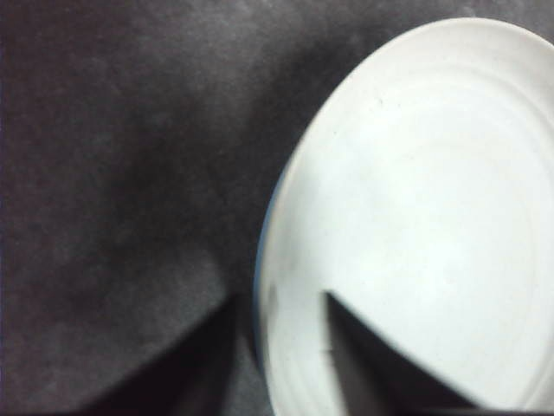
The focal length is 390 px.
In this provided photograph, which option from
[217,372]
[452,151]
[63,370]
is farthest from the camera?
[452,151]

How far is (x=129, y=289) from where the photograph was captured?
144mm

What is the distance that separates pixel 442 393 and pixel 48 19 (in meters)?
0.166

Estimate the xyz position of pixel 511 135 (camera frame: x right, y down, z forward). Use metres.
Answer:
(0.109, -0.035, 0.190)

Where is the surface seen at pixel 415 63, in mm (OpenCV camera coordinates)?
(51, -56, 152)

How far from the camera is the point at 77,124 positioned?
0.142 m

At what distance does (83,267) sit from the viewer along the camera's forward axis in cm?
13.9

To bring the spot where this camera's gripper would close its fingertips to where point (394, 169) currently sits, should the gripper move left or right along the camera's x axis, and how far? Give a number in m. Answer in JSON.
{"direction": "right", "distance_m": 0.046}

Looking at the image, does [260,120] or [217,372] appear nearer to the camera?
[217,372]

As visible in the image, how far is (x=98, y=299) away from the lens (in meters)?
0.140

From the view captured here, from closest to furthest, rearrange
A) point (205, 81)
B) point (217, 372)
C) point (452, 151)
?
point (217, 372)
point (205, 81)
point (452, 151)

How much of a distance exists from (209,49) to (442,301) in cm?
14.8

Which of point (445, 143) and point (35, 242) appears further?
point (445, 143)

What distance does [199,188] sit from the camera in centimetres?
15.5

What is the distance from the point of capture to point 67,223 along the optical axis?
0.455 feet

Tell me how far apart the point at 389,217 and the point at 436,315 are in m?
0.050

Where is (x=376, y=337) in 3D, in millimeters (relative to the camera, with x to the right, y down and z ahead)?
(22, 30, 92)

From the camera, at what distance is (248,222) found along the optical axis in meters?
0.160

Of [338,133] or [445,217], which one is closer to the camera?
[338,133]

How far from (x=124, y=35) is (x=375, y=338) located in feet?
0.452

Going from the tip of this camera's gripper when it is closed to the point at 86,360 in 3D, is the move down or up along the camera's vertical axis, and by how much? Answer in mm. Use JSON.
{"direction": "down", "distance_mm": 23}

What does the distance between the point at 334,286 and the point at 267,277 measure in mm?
37

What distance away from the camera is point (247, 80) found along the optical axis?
0.163m

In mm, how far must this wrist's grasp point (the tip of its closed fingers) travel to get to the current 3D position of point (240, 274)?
39

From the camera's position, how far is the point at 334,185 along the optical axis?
0.152 metres

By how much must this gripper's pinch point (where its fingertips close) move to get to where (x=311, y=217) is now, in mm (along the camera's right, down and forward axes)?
(9, -26, 24)

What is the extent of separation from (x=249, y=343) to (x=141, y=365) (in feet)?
0.133
